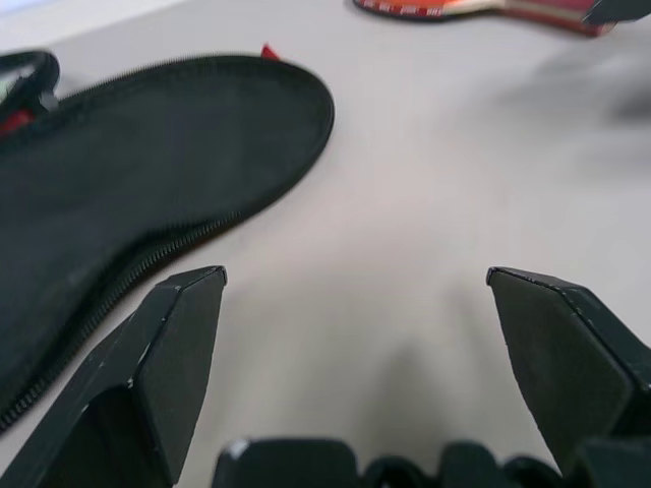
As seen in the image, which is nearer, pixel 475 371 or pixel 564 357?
pixel 564 357

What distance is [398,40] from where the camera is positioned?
0.277m

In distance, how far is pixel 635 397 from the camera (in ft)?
0.189

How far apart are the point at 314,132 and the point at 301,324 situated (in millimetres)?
111

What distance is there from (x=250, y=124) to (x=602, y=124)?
176 millimetres

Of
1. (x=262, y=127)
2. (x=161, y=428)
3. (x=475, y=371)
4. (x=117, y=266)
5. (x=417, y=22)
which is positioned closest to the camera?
(x=161, y=428)

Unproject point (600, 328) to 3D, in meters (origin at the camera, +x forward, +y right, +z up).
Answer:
(0.066, 0.046, -0.014)

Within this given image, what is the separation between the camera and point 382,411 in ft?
0.369

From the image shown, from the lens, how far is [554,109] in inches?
7.93

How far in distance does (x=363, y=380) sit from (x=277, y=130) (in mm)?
142

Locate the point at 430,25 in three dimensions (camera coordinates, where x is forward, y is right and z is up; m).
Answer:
(0.287, 0.076, 0.159)

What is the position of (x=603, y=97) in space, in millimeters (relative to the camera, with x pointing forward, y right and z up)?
(204, 143, 77)

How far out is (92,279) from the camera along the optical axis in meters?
0.144

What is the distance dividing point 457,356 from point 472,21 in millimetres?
264

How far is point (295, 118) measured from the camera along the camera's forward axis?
8.53 inches

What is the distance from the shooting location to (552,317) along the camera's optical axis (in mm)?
76

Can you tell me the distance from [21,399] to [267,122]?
0.532ft

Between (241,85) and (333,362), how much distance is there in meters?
0.194

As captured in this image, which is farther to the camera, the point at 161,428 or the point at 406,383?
the point at 406,383

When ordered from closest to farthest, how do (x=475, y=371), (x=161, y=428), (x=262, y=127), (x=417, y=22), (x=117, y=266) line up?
1. (x=161, y=428)
2. (x=475, y=371)
3. (x=117, y=266)
4. (x=262, y=127)
5. (x=417, y=22)

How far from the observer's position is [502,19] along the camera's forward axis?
282 millimetres

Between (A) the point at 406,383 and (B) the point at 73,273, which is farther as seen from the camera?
(B) the point at 73,273

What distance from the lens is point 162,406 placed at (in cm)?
6.4
